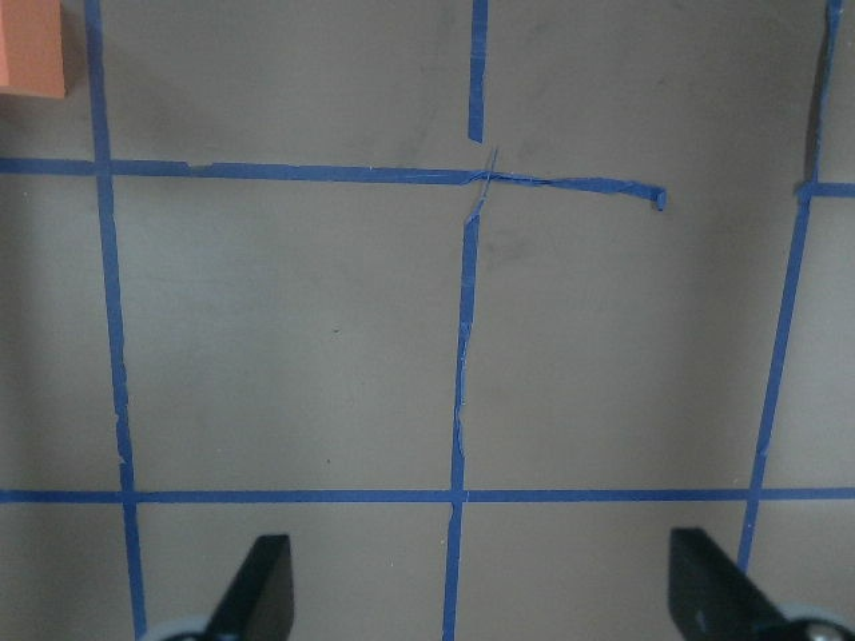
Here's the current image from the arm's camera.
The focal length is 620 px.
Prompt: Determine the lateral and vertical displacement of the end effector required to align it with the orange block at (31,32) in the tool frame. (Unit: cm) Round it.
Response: left 24 / up 20

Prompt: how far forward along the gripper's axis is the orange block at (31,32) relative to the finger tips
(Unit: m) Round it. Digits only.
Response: 0.21

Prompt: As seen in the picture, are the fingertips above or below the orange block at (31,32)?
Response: below

